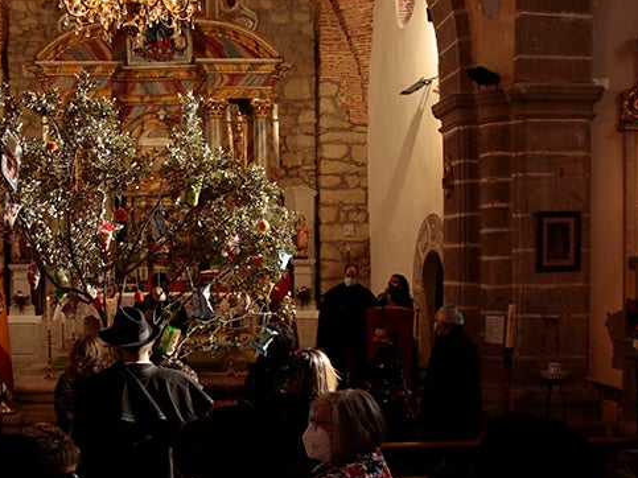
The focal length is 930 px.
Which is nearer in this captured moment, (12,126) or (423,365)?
(12,126)

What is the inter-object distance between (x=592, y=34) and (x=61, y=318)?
339 inches

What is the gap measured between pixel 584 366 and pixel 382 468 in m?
6.71

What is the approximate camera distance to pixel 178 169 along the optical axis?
842 centimetres

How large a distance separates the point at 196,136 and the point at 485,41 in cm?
310

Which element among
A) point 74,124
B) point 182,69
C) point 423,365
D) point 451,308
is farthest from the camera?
point 182,69

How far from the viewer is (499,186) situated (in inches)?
372

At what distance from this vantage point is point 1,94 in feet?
26.1

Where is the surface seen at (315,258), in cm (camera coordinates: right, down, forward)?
(-9, 37, 1778)

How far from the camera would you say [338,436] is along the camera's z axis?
9.73 feet

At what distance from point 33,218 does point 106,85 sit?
10.1m

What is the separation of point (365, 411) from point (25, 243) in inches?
235

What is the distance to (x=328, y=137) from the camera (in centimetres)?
1806

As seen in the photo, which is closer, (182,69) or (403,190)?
(403,190)

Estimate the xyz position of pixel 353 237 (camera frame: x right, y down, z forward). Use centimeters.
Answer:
(63, -3, 1789)

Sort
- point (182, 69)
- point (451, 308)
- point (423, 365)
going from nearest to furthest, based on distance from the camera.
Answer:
1. point (451, 308)
2. point (423, 365)
3. point (182, 69)

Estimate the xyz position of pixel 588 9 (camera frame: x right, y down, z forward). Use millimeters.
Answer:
(2536, -2171, 9472)

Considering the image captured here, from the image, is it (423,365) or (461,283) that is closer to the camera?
(461,283)

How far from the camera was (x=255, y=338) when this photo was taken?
838cm

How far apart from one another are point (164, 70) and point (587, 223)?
10599 mm

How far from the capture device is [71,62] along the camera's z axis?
17412 mm

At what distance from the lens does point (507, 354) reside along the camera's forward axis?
929 cm

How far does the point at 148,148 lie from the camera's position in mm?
17757
